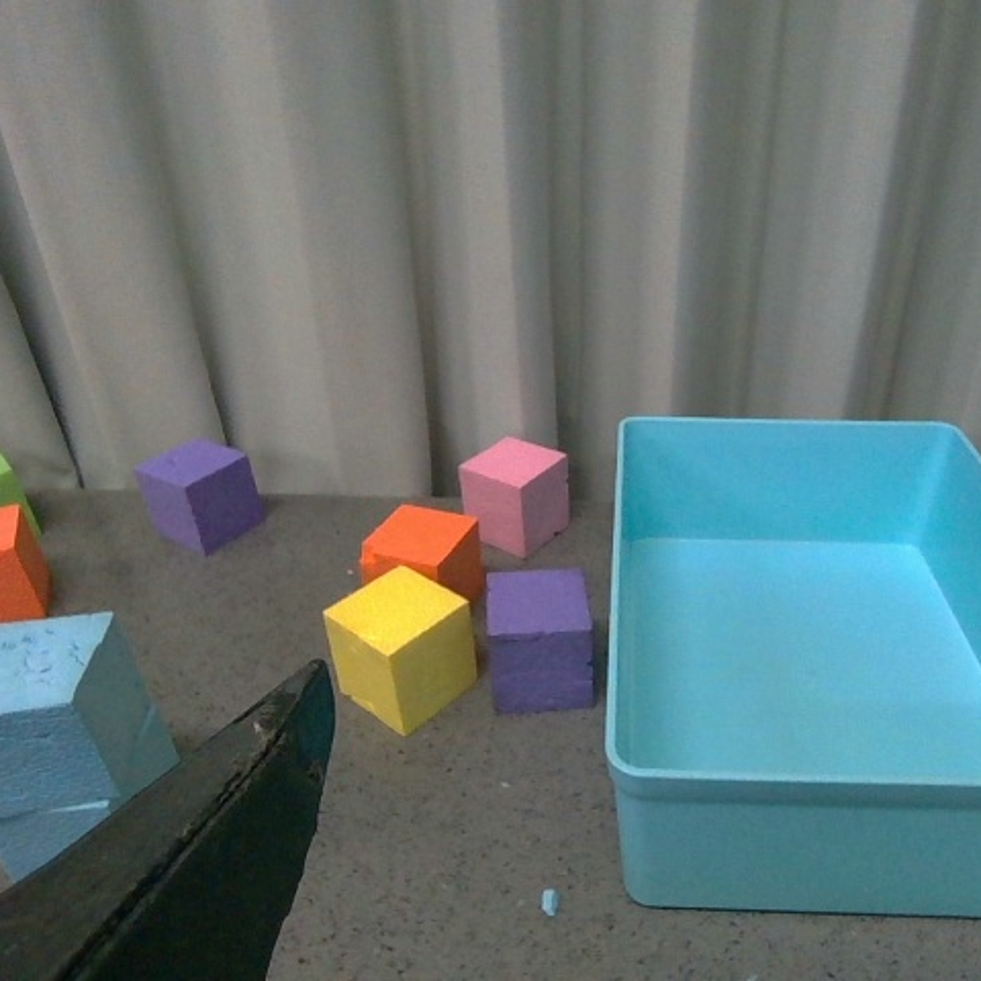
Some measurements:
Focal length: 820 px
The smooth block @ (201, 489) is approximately 0.08 m in width.
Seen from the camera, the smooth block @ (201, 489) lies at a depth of 0.60 m.
